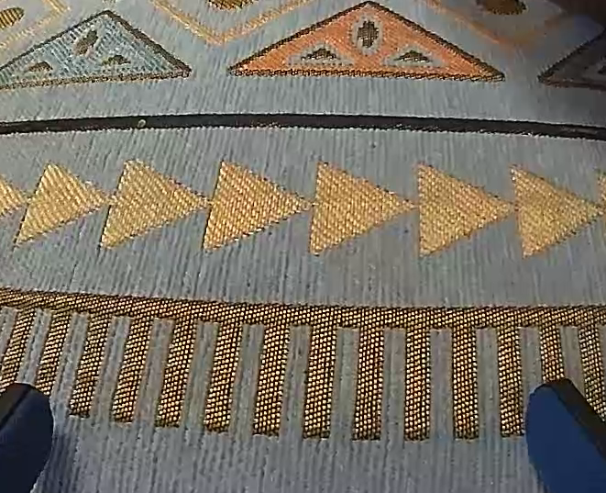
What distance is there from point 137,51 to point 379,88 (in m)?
0.084

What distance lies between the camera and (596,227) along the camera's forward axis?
137mm

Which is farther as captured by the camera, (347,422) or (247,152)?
(247,152)

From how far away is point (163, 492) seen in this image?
0.352 ft

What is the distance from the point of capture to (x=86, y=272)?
13.6 centimetres

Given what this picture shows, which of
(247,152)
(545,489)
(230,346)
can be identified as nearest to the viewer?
(545,489)

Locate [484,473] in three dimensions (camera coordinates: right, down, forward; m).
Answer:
(0.038, 0.047, 0.107)

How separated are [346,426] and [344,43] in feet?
0.399

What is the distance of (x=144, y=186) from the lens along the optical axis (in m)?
0.149

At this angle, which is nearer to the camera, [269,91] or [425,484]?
[425,484]

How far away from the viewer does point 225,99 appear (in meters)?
0.165

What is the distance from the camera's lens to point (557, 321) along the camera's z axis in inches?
4.87

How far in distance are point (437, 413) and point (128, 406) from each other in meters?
0.067

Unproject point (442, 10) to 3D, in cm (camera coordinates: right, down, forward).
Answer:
(5.1, -8.4, 18.6)

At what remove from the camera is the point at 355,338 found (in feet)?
0.408

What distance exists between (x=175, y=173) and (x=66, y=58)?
0.243 ft

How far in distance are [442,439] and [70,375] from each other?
0.084 metres

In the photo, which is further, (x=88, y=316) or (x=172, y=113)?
(x=172, y=113)

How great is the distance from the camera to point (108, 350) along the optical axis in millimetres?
124

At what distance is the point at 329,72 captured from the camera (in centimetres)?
17.0

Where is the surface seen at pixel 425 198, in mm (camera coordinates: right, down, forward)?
(32, -12, 143)

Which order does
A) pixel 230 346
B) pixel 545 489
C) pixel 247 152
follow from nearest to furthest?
pixel 545 489 → pixel 230 346 → pixel 247 152
